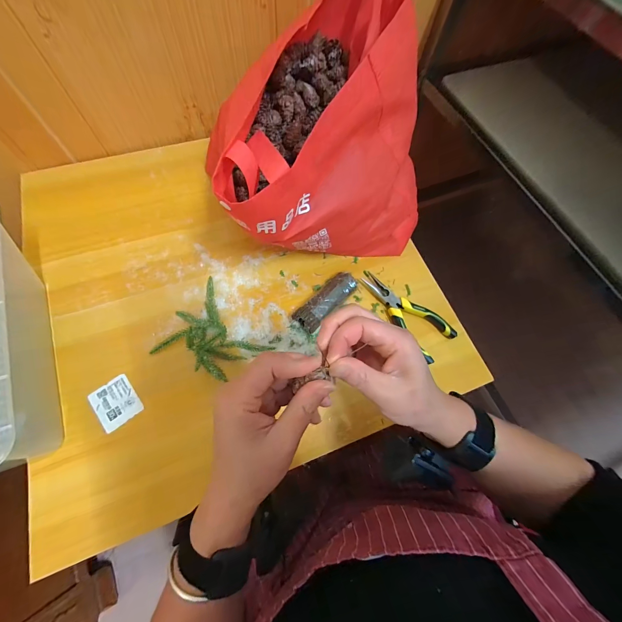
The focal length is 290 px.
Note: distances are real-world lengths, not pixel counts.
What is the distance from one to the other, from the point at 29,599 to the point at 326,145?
858 mm

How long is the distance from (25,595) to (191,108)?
35.26 inches

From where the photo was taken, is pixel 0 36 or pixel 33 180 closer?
pixel 0 36

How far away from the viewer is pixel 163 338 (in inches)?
15.92

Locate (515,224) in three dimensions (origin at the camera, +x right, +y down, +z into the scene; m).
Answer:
(0.402, -0.171, 0.566)

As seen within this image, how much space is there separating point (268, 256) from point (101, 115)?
37.0 cm

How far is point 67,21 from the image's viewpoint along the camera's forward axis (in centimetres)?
37.9

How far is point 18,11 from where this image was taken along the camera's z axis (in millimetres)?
355

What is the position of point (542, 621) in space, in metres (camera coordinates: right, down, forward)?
(0.119, 0.160, 0.148)

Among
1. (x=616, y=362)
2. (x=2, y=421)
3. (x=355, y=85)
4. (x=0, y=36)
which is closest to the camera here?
(x=2, y=421)

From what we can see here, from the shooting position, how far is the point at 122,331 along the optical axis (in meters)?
0.408

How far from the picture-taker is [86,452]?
35.0 centimetres

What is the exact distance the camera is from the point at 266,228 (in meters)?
0.316

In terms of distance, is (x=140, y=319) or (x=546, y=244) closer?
(x=140, y=319)

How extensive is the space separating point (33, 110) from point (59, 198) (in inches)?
4.96

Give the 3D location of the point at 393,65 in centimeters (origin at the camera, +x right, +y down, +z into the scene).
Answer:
(9.5, -28.4, 33.3)

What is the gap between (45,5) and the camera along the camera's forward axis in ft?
1.183

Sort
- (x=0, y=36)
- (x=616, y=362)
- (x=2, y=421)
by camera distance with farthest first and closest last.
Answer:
(x=616, y=362) → (x=0, y=36) → (x=2, y=421)

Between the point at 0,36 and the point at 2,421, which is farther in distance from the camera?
the point at 0,36

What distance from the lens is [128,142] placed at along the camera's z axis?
1.747 feet

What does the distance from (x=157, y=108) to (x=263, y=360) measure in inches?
21.81

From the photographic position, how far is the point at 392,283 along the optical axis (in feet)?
1.547

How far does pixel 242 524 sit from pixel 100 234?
1.626 feet
